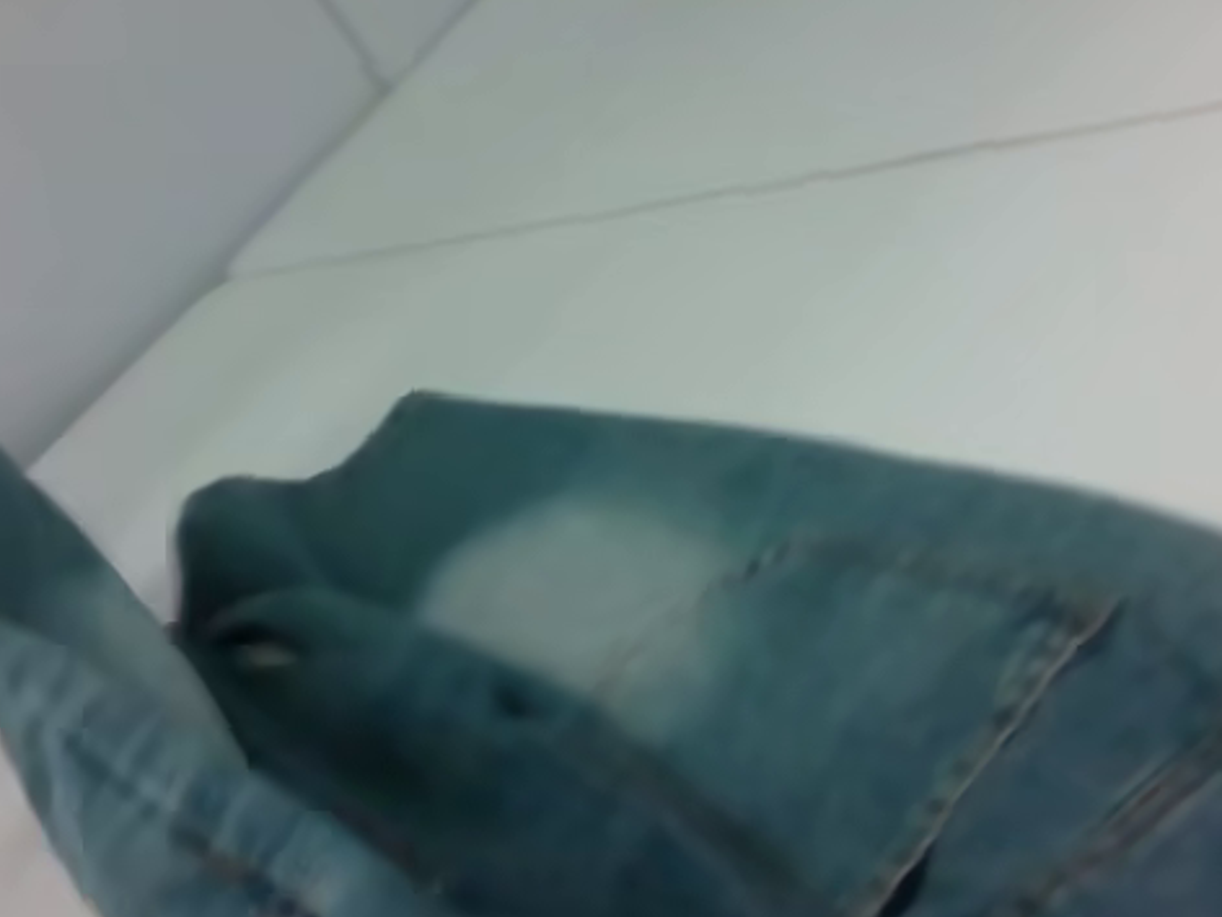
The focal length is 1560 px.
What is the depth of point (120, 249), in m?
1.017
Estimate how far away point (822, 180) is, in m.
0.623
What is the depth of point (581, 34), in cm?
96.0
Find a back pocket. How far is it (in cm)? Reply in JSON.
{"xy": [845, 679], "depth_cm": 38.0}
